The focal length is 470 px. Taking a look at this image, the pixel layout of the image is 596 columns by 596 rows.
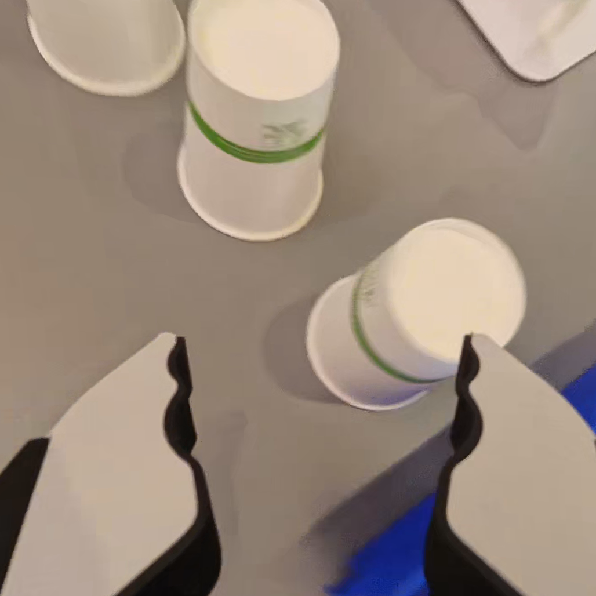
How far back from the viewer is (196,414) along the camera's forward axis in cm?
26.8

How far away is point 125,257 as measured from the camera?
11.44 inches

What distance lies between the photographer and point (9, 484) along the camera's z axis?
77mm

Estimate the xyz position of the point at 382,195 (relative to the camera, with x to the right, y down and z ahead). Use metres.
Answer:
(0.059, -0.066, 0.329)

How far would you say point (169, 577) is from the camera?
0.203 ft

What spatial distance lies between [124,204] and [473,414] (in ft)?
0.861

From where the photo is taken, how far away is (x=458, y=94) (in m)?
0.363

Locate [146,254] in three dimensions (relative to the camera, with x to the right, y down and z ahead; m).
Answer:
(-0.088, -0.022, 0.293)

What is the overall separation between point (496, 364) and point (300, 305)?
0.649 feet

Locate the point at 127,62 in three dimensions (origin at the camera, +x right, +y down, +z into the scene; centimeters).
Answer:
(-9.7, -13.3, 30.6)

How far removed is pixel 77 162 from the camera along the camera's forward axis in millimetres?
304

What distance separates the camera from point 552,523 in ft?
0.212

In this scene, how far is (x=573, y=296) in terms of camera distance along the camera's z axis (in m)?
0.328

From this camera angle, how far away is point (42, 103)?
0.312 metres

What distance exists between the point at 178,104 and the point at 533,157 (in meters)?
0.254
